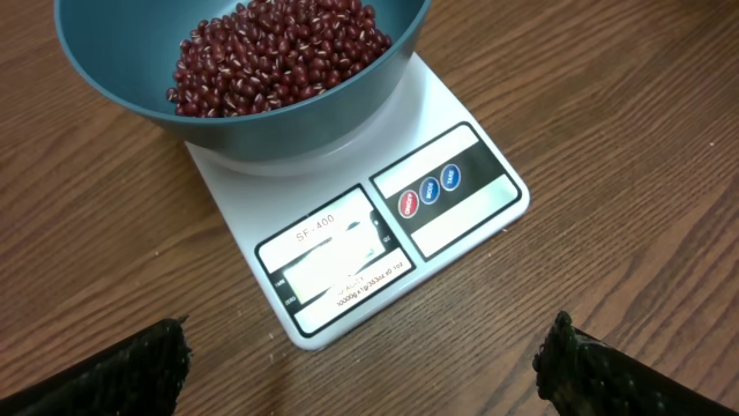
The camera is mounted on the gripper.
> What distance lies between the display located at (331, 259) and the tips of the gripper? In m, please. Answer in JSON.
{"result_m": 0.105}
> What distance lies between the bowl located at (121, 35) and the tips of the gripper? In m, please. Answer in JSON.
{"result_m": 0.197}
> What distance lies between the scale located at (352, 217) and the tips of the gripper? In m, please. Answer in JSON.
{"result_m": 0.113}
